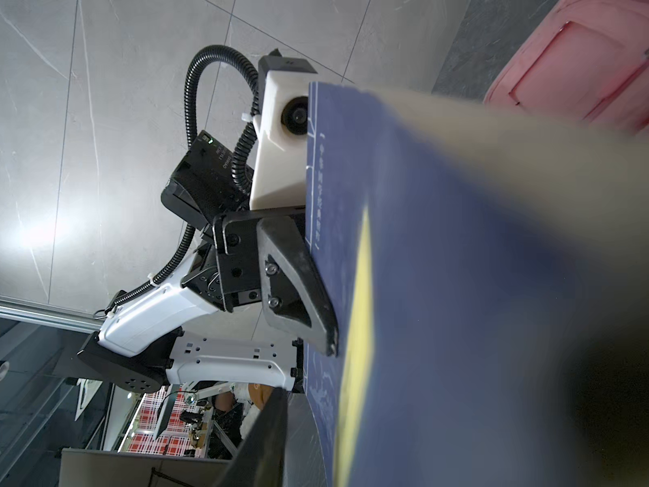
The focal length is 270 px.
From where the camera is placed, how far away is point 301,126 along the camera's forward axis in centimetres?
14.5

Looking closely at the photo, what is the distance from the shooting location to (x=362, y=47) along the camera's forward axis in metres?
0.62

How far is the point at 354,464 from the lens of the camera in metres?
0.10

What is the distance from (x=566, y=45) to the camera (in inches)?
10.72

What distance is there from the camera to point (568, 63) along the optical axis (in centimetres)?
26.6

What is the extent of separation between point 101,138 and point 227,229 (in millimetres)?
623

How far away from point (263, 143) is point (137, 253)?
679 millimetres

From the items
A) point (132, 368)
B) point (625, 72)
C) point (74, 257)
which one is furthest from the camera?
point (74, 257)

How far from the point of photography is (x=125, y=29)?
538 millimetres

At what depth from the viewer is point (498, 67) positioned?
0.43 meters

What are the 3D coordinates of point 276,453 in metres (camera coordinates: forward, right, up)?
(0.079, -0.014, -0.057)

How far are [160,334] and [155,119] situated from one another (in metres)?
0.46

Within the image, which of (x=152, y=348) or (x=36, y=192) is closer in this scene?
(x=152, y=348)

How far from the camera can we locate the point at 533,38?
300 mm

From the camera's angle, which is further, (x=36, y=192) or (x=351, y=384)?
(x=36, y=192)

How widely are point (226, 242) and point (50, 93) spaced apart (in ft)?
2.21

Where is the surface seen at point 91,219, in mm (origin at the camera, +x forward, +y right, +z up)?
(635, -531, 51)
